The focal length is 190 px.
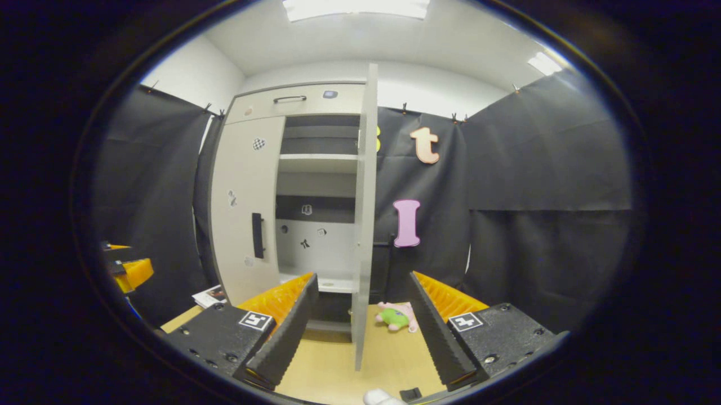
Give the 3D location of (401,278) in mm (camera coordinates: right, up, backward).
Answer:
(256, -528, -1063)

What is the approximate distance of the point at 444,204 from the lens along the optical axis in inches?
42.33

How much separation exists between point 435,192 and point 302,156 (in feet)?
2.799

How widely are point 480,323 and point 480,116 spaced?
4.455 ft

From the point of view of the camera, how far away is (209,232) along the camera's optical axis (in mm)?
439

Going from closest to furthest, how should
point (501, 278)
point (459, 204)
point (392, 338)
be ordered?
point (392, 338) < point (501, 278) < point (459, 204)

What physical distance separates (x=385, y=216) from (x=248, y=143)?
2.698 feet

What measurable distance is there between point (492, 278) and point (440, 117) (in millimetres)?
1308

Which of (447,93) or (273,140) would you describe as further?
(447,93)

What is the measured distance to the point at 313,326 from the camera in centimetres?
53.0

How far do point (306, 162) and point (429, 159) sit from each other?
82.3 cm

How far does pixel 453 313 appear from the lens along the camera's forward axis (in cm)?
7.9

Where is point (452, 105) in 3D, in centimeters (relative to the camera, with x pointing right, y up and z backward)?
(74.9, 95.5, -113.6)

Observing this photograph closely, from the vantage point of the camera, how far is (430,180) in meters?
1.048

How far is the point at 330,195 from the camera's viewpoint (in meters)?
0.825

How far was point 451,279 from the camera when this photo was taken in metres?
1.060

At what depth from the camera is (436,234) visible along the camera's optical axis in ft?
3.512

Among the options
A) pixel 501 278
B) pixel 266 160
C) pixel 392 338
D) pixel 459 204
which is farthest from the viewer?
pixel 459 204

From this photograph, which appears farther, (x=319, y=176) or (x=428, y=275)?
(x=428, y=275)

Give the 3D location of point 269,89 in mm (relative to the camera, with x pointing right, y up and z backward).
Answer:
(-347, 500, -473)

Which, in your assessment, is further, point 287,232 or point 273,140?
point 287,232

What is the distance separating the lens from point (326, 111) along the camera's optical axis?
484 mm

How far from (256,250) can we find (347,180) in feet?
1.725
